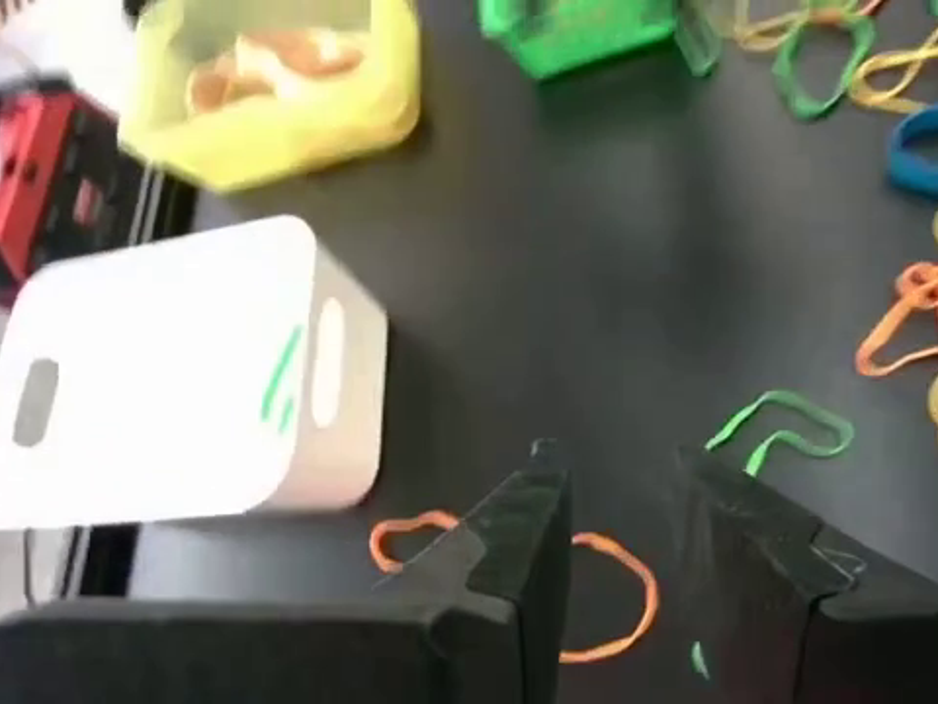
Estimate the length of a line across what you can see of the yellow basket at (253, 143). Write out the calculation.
Real size ≈ 19.4 cm
Opposite edges: (133, 95), (419, 95)
Size in the image = 419 − 133 = 286 px
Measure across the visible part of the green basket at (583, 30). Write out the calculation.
Real size ≈ 10.1 cm
Opposite edges: (493, 39), (663, 39)
Size in the image = 663 − 493 = 170 px
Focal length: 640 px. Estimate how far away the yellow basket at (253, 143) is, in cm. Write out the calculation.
Depth = focal length × real size ÷ size in the image = 640 × 19.4 ÷ 286 = 43.4 cm
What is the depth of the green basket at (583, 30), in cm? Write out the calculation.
Depth = focal length × real size ÷ size in the image = 640 × 10.1 ÷ 170 = 38.0 cm
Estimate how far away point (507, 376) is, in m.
0.343
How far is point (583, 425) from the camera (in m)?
0.322
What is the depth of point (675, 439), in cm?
30.7
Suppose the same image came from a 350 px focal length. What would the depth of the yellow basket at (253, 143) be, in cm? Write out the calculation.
Depth = focal length × real size ÷ size in the image = 350 × 19.4 ÷ 286 = 23.7 cm
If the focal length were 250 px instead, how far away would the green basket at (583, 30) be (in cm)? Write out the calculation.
Depth = focal length × real size ÷ size in the image = 250 × 10.1 ÷ 170 = 14.9 cm
